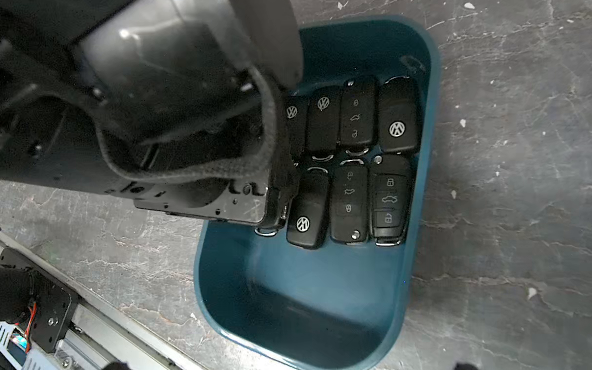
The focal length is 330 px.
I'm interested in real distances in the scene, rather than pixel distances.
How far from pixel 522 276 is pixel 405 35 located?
18.3cm

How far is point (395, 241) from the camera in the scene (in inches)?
9.99

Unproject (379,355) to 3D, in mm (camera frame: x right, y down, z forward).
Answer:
(48, 93, 192)

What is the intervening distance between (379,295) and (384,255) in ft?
0.098

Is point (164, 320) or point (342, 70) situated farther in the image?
point (164, 320)

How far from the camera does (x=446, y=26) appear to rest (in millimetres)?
301

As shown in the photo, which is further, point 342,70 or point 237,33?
point 342,70

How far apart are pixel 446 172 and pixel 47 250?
520 mm

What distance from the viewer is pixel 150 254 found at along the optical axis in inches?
14.95

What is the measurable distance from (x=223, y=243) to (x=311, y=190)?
0.289 feet

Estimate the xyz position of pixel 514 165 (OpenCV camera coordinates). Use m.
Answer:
(0.165, -0.014, 0.250)

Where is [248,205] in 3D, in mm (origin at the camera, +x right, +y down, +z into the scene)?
(-27, 11, 183)

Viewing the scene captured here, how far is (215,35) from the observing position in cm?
7.4

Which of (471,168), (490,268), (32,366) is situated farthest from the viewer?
(32,366)

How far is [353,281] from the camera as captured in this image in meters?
0.273

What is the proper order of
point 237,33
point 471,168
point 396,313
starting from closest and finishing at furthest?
point 237,33, point 396,313, point 471,168

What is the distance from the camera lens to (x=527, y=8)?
0.275 meters

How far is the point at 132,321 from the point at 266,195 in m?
0.284

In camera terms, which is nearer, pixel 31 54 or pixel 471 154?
pixel 31 54

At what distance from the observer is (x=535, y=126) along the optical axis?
25.0cm

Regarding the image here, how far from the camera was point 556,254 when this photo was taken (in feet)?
0.738

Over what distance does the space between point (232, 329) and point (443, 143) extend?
218mm

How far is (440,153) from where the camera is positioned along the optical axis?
0.901 feet
